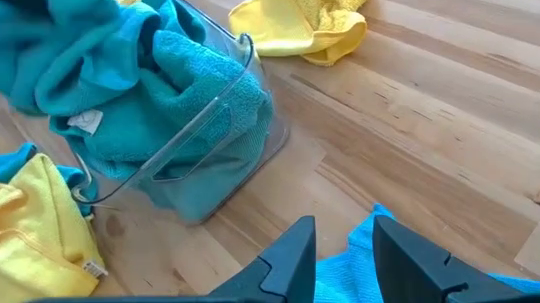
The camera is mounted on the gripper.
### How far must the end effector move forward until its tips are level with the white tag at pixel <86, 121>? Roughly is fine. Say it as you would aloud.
one hundred fifty-two millimetres

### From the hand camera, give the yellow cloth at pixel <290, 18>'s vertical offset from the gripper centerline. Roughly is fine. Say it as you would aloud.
up by ninety-two millimetres

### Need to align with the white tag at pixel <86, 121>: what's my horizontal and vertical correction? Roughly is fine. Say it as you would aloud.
left by one hundred ninety millimetres / up by six millimetres

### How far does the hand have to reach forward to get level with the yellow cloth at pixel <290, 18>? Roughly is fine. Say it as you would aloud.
three hundred fourteen millimetres

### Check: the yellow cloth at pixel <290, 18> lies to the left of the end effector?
yes

